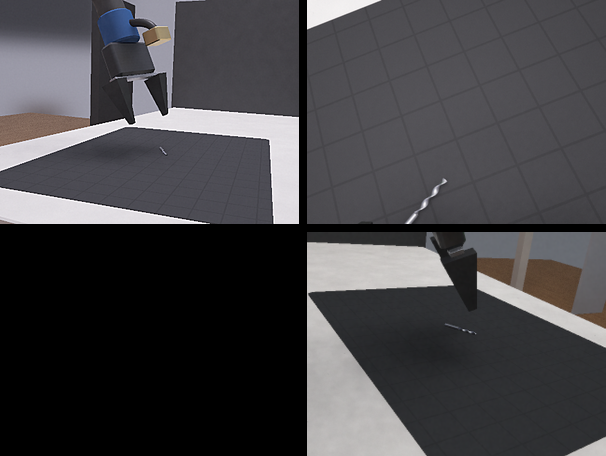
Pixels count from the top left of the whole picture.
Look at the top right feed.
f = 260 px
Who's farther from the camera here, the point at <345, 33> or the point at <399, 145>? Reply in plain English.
I think the point at <345, 33>.
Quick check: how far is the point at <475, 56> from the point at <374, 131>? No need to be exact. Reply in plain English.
~10 cm
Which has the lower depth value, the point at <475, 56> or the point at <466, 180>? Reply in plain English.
The point at <466, 180> is closest.
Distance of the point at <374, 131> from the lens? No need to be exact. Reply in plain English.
That's 20 cm.
